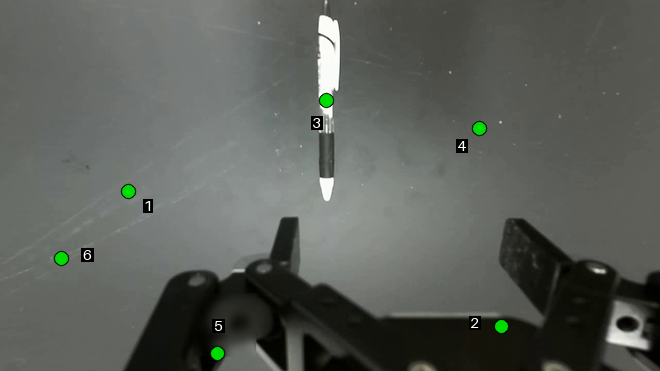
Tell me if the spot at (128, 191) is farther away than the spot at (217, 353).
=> Yes
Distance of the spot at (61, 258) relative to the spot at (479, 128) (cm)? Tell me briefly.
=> Straight line: 35.1 centimetres.
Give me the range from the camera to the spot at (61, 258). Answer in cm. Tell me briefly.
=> Approximately 31.1 centimetres.
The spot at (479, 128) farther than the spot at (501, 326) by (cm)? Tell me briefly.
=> Close to 19.5 centimetres.
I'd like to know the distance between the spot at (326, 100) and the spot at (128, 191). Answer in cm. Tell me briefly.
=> About 16.8 centimetres.
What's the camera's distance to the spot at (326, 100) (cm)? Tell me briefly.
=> Maybe 27.1 centimetres.
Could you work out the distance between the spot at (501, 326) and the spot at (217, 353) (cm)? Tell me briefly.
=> About 7.9 centimetres apart.
